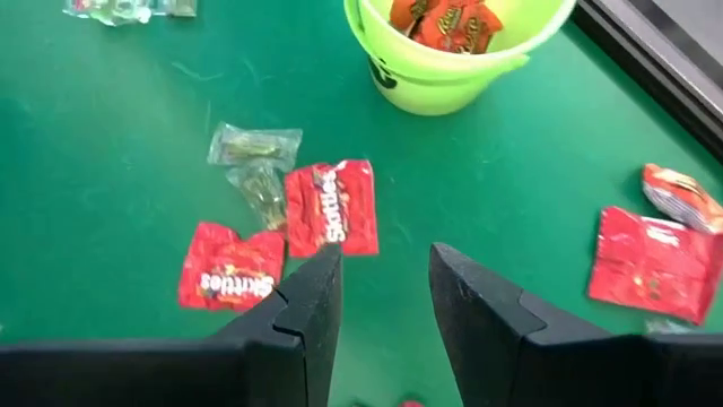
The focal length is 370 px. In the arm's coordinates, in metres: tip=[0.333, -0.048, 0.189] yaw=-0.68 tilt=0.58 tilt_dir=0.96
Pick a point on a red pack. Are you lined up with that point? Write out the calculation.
Red pack: at (330, 191)
Spot straight below the gripper: (381, 275)
Offset right in the image ≈ -0.042 m
Offset up in the image ≈ 0.068 m
Image right, in the arm's axes = (cos(yaw), sin(yaw)) = (cos(-0.68), sin(-0.68)) = (0.778, -0.629)
Image up, in the arm's axes = (-sin(yaw), cos(yaw)) = (0.629, 0.778)
Move = offset right · image right + offset up · image up = -0.042 · (0.778, -0.629) + 0.068 · (0.629, 0.778) = (0.010, 0.079) m
New position = tip + move = (0.333, -0.048) + (0.010, 0.079) = (0.343, 0.031) m
Distance to move = √(0.010² + 0.079²) = 0.080 m
Lined up (within 0.02 m)? 0.080 ≥ 0.02, so no
